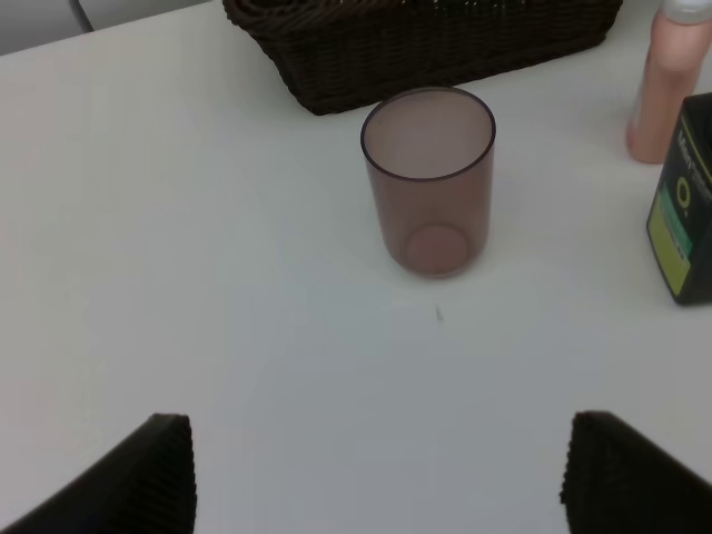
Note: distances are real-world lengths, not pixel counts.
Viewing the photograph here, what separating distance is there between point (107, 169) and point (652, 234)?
366 mm

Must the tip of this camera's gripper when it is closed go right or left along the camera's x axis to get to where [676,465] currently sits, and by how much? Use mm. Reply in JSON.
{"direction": "right", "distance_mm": 42}

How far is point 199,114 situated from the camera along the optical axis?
513mm

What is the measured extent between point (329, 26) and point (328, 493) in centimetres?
27.5

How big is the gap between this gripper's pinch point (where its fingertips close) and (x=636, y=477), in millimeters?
45

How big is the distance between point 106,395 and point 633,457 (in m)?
0.34

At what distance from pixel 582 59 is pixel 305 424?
1.102ft

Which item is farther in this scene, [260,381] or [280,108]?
[280,108]

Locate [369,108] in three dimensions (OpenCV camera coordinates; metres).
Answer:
(0.006, -0.119, 0.495)

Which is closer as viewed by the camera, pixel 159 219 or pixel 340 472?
pixel 340 472

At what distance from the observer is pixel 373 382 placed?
370 millimetres

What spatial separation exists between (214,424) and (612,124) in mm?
323

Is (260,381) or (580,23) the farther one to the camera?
(580,23)

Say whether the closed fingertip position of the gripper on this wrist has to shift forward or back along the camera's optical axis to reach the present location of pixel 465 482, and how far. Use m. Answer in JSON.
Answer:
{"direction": "forward", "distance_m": 0.209}

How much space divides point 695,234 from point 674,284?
0.04 metres

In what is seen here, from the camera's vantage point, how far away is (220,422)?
36.7cm

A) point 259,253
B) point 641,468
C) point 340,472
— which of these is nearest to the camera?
point 641,468

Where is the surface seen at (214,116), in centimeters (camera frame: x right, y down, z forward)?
(-11.1, -11.7, 50.9)

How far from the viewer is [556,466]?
0.33m

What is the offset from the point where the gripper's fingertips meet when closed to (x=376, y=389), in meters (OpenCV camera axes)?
(0.005, 0.034, 0.243)

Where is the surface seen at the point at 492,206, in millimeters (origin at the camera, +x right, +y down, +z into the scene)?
(83, -41, 431)

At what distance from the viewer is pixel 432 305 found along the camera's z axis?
15.50 inches

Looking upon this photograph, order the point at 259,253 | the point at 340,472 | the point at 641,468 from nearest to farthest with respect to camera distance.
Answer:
the point at 641,468
the point at 340,472
the point at 259,253

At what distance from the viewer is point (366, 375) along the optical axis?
373mm

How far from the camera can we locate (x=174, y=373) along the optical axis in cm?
38.7

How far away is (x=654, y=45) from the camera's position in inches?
14.92

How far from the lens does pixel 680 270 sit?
0.35m
